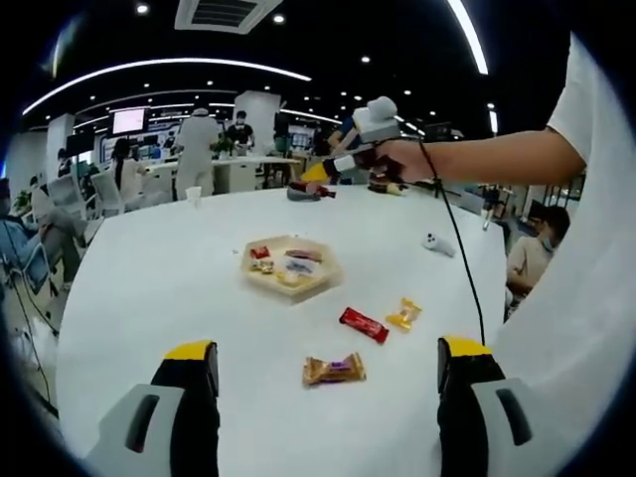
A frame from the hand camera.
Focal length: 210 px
Input: What depth would a depth sensor at the camera report for the spot at pixel <208, 213> in meters? No need to be exact.
Output: Approx. 0.7 m
Input: Need to know the nearer one: the spot at pixel <279, 130> or the spot at pixel <242, 416>.
Output: The spot at pixel <242, 416>
Input: Which is nearer to the camera, would you say: the spot at pixel <231, 192> or the spot at pixel <158, 182>?
Output: The spot at pixel <158, 182>
Input: which one closer to camera, the spot at pixel <223, 108> or the spot at pixel <288, 73>?
Output: The spot at pixel <288, 73>
Input: From the spot at pixel <223, 108>, how far is the spot at pixel <279, 130> in meters? No need to be exact.
Output: Approx. 3.3 m
Input: Measure how far the spot at pixel <231, 192> and the spot at pixel <208, 213> are from each other. Give it in meters. No need to be exact.
Output: Approx. 2.1 m
